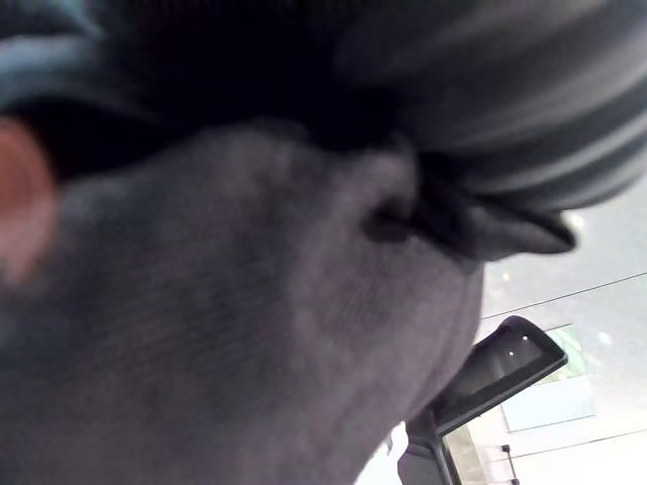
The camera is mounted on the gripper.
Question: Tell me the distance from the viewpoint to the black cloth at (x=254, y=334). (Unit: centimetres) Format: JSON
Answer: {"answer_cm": 5.1}

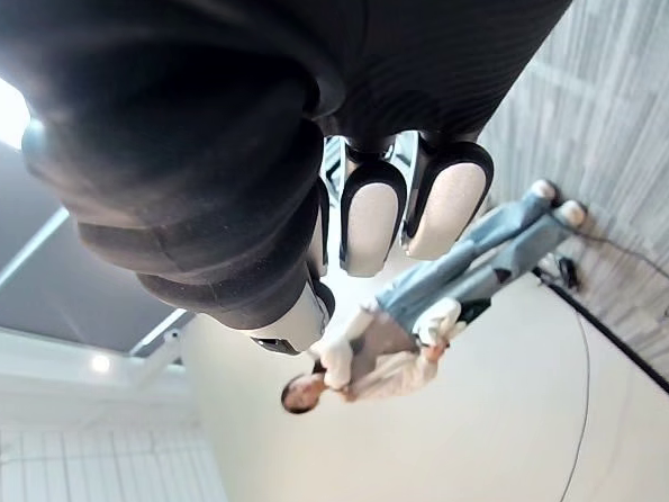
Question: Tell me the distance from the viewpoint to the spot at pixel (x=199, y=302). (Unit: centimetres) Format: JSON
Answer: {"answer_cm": 7.3}

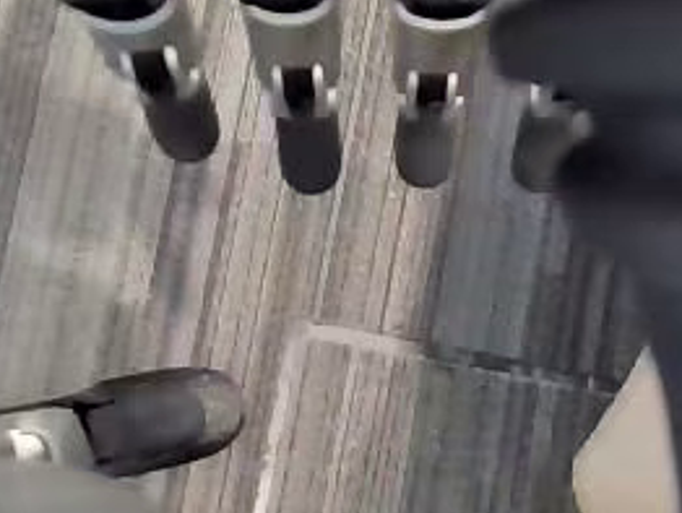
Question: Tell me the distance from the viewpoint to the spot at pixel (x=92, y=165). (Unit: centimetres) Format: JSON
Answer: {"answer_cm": 51.1}

